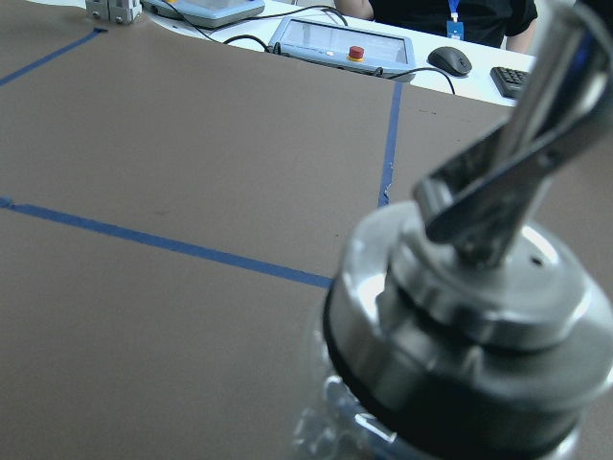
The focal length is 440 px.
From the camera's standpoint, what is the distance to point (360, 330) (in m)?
0.074

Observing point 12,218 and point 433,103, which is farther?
point 433,103

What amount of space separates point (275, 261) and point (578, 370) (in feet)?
0.825

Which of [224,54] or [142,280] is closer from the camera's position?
[142,280]

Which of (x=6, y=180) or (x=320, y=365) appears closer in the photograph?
(x=320, y=365)

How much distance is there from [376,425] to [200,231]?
267 mm

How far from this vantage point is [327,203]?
1.229 feet

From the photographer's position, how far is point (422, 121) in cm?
52.9

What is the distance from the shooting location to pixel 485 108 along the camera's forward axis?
1.925 ft

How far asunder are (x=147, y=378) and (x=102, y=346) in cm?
3.3

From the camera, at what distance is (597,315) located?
7.9cm

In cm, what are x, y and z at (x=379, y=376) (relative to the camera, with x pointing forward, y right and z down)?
(7.3, 1.2, 2.4)

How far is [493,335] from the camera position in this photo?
69 mm

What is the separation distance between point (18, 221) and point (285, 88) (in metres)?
0.337

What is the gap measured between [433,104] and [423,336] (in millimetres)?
550

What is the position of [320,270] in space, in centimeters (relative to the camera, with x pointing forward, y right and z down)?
(31.3, 0.9, 3.0)

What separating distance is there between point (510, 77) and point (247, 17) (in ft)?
2.022

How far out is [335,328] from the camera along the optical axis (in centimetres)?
8.1

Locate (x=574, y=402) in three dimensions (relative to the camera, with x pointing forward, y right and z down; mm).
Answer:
(68, 41, 27)

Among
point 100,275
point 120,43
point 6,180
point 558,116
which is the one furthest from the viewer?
point 120,43

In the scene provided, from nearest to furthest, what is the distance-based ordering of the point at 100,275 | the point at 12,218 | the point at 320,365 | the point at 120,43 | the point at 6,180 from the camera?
the point at 320,365 < the point at 100,275 < the point at 12,218 < the point at 6,180 < the point at 120,43

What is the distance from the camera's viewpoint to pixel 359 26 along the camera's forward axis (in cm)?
111.0

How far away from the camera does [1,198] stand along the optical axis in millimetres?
319
